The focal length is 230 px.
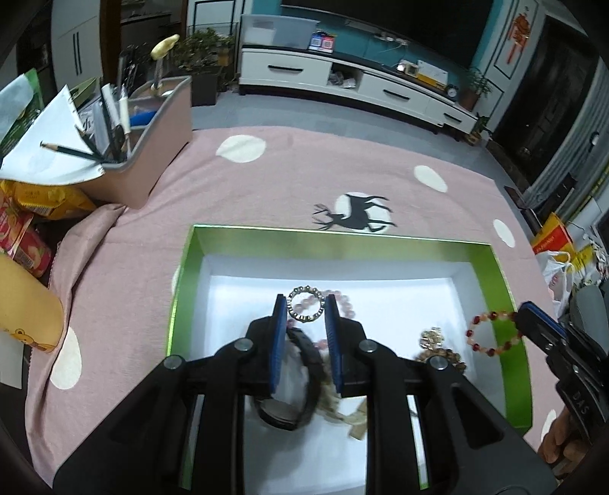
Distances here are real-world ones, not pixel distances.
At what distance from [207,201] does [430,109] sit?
1990 mm

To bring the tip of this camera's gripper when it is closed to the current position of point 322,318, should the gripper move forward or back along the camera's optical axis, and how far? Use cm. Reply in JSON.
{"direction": "forward", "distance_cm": 6.3}

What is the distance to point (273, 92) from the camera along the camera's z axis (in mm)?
1437

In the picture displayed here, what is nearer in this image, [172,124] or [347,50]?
[172,124]

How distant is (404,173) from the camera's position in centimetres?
35.6

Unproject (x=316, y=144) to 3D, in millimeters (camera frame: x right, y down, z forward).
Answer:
(19, -153, 346)

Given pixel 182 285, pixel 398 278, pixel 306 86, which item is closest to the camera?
pixel 182 285

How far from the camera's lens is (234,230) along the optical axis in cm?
14.6

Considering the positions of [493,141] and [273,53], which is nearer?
[273,53]

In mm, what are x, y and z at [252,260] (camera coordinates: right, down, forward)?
(-40, 14, 177)

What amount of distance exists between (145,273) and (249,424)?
16.3 cm

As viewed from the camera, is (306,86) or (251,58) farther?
(306,86)

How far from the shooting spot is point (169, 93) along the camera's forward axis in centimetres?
21.8

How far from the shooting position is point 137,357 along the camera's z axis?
0.463ft

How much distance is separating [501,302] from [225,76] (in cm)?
190.9

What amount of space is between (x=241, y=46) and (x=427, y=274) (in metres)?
1.66

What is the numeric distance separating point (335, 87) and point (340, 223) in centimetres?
158.6

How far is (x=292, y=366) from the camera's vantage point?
13.4cm

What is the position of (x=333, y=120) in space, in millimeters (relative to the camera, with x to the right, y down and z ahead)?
(194, -799, 1389)

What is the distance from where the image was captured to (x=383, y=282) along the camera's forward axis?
0.22m

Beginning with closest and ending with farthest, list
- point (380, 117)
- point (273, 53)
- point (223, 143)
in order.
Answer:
point (223, 143)
point (273, 53)
point (380, 117)

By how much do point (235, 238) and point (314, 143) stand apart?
25.4 centimetres

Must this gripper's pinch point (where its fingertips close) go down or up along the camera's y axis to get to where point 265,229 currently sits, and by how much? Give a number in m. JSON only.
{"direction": "up", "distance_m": 0.042}

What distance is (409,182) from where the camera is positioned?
345mm

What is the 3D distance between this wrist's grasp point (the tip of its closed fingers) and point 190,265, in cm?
7.5

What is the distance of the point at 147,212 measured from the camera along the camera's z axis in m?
0.22

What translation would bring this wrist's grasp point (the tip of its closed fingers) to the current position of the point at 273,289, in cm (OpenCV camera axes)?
(-2.7, 0.7, 7.0)
